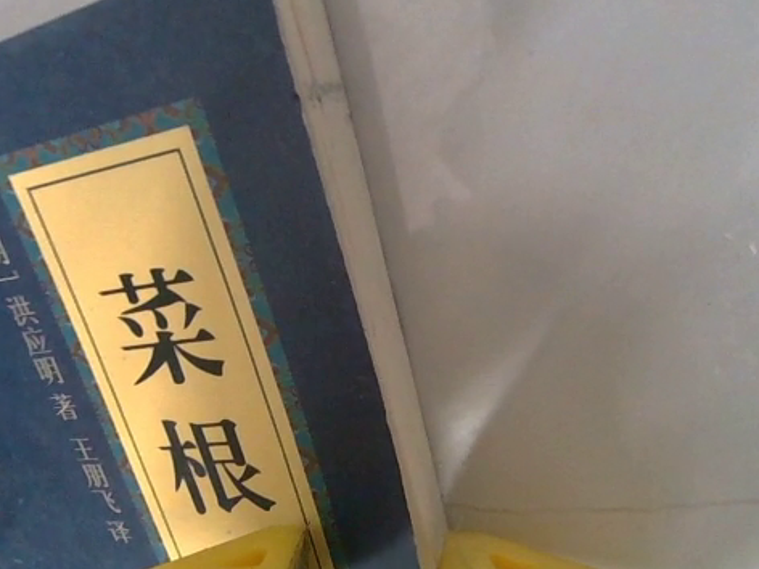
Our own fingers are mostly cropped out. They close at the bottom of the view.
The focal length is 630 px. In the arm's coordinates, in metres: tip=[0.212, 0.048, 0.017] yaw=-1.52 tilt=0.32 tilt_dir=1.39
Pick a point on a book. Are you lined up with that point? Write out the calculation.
Book: pixel (69, 364)
Where the gripper would land: (379, 557)
Gap right in the image ~ -0.044 m
Gap up in the image ~ 0.028 m
Image right, in the arm's axes = (cos(yaw), sin(yaw)) = (cos(-1.52), sin(-1.52)) = (0.051, -0.999)
Image up, in the arm's axes = (-sin(yaw), cos(yaw)) = (0.999, 0.051)
Move = gap right * image right + gap up * image up = -0.044 * (0.051, -0.999) + 0.028 * (0.999, 0.051) = (0.026, 0.045) m
New position = tip + move = (0.212, 0.048) + (0.026, 0.045) = (0.238, 0.093) m
Length of the move = sqrt(0.026**2 + 0.045**2) = 0.052 m
Lined up (within 0.02 m)? 0.052 >= 0.02, so no
